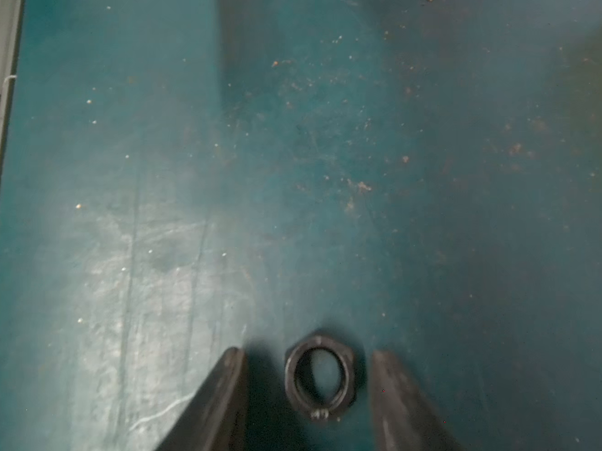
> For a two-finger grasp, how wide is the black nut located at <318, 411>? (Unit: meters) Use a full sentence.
The black nut located at <318, 411> has a width of 0.022 m.
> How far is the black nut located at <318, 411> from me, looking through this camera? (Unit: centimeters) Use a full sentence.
The camera is separated from the black nut located at <318, 411> by 9.1 cm.
